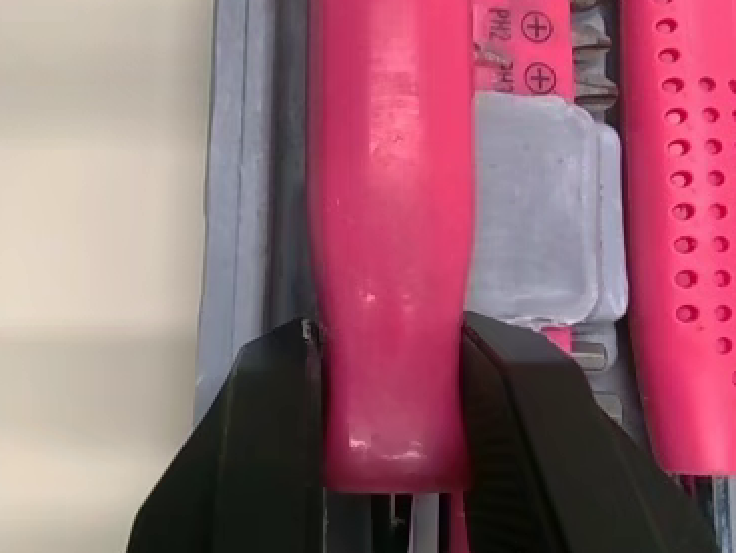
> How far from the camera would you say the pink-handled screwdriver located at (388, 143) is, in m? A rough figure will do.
0.09
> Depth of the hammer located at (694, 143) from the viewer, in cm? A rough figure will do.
11
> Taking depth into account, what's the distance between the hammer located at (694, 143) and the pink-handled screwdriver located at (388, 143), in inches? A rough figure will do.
2
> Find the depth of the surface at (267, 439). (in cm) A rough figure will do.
7
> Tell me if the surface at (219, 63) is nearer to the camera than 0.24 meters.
Yes.
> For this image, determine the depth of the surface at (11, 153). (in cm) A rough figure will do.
12
